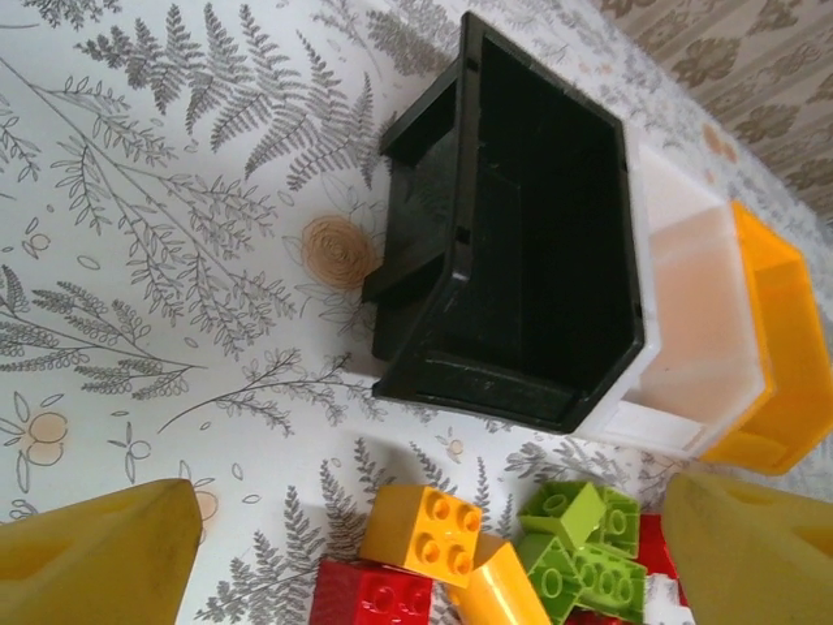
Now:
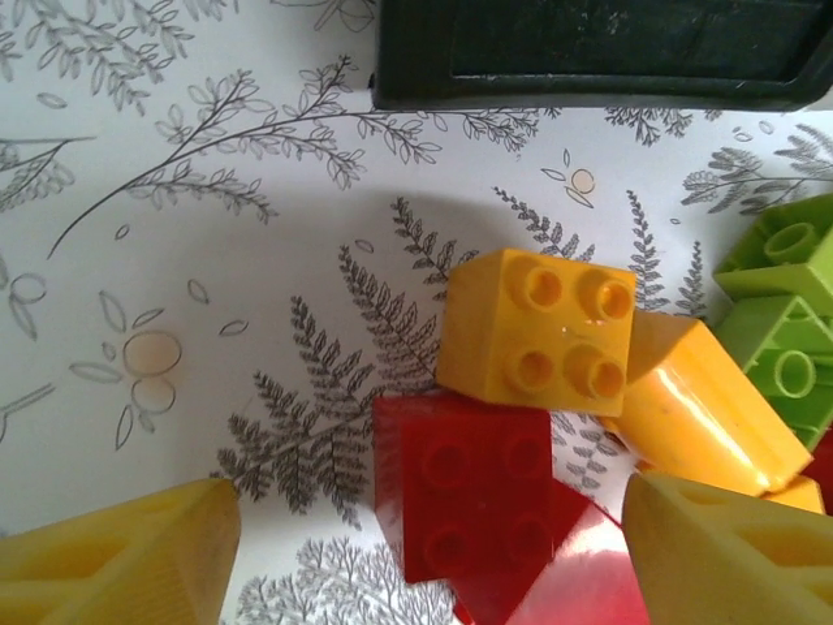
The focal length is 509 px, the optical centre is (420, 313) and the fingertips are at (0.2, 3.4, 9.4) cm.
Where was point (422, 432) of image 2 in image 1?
[373, 579]
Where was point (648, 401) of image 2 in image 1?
[477, 584]
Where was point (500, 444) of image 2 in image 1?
[409, 593]
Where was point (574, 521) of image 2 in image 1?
out of view
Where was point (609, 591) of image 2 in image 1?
out of view
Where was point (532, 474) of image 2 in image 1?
[423, 614]
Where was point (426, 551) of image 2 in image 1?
out of view
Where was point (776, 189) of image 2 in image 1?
[552, 471]
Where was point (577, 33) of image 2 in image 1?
[471, 386]
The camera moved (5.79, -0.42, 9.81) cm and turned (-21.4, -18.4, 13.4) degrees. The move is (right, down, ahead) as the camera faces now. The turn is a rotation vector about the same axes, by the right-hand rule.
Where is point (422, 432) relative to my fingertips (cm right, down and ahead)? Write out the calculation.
Same point in image 1: (373, 579)
Lens distortion: small
Without the rotation = (373, 579) rotated by (21.4, 18.4, -13.4) degrees = (573, 358)
Shift in x = 573 − 422 = 151 px
Pixels from centre = 573 − 420 = 153 px
Depth = (focal length × move right − pixels from centre × move ahead) ÷ shift = (509 × 5.79 − 153 × 9.81) ÷ 151 = (2947.11 − 1500.93) ÷ 151 = 1446.18 ÷ 151 = 9.6 cm
Right of the camera = (x − centre x) × depth ÷ focal length = (422 − 420) × 9.6 ÷ 509 = 0.0 cm
Down from the camera = (y − centre y) × depth ÷ focal length = (432 − 313) × 9.6 ÷ 509 = 2.2 cm
Offset = (right, down, depth) − fingertips = (0.0, 2.2, 9.6) − (0.2, 3.4, 9.4) = (-0.2, -1.2, 0.2) cm
If I closed now, would that point be between the fingertips? maybe
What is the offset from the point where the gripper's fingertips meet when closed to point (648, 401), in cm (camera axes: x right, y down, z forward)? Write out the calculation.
Same point in image 1: (477, 584)
Lens distortion: too large to triangulate
Depth ≈ 11.9 cm
Right of the camera = (x − centre x) × depth ÷ focal length = (648 − 420) × 11.9 ÷ 509 = 5.3 cm
Down from the camera = (y − centre y) × depth ÷ focal length = (401 − 313) × 11.9 ÷ 509 = 2.1 cm
Offset = (right, down, depth) − fingertips = (5.3, 2.1, 11.9) − (0.2, 3.4, 9.4) = (5.1, -1.3, 2.5) cm
If I closed now, would that point be between the fingertips? no
